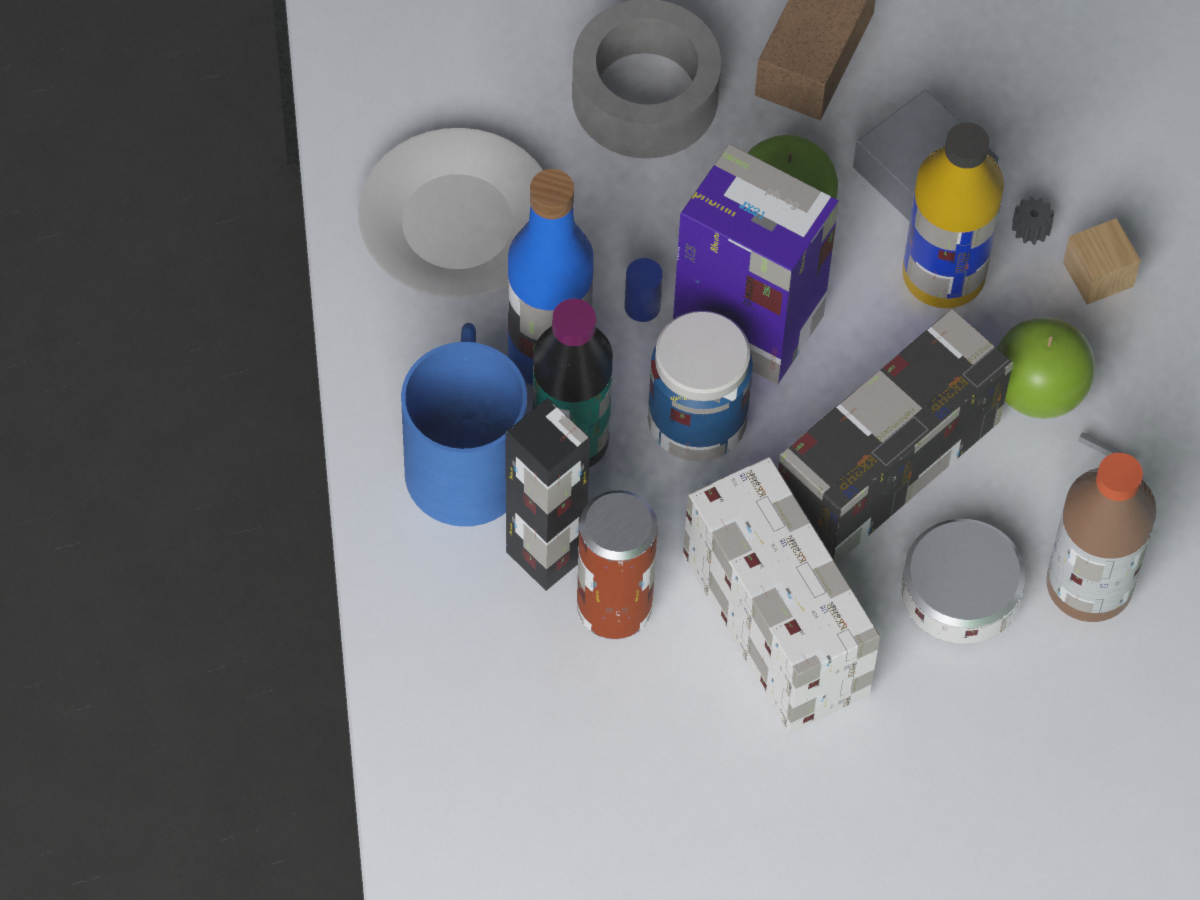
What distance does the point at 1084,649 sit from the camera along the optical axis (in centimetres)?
300.2

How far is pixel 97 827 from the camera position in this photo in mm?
3780

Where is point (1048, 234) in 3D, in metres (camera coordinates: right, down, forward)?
(0.331, -0.159, 3.157)

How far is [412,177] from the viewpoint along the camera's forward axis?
124.49 inches

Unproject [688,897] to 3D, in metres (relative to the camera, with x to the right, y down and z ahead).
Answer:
(0.060, 0.305, 2.910)

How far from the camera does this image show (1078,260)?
10.217 feet

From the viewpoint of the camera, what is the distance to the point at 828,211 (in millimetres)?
2973

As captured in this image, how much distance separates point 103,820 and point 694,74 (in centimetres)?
98.5

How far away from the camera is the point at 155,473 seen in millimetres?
3945

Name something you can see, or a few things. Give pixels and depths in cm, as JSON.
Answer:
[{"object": "plate", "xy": [447, 210], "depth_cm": 315.5}]

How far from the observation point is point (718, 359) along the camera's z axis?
9.795 feet

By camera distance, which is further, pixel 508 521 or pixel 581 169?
pixel 581 169

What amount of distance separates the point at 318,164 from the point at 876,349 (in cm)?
43.8

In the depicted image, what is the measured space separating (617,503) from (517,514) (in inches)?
3.57

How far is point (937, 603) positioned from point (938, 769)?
116 mm

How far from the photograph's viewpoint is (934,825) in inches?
115.67

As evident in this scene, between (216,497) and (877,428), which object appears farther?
(216,497)

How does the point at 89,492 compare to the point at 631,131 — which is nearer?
the point at 631,131
